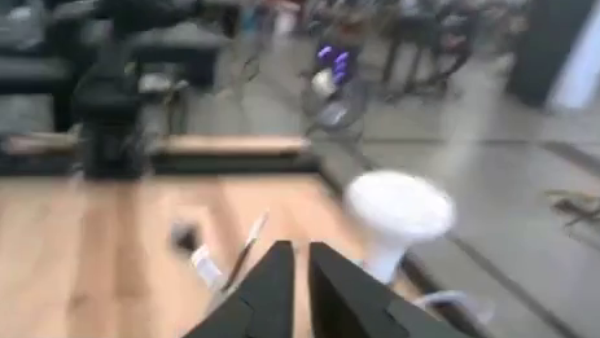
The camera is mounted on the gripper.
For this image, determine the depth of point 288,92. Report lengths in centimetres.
About 418.3 cm
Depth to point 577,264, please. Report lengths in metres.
About 2.454 m
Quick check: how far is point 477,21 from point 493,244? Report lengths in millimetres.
About 3319 mm
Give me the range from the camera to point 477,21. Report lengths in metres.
About 4.927 m
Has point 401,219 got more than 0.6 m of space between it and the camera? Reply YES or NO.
NO
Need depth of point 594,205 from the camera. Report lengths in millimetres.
About 3167 mm
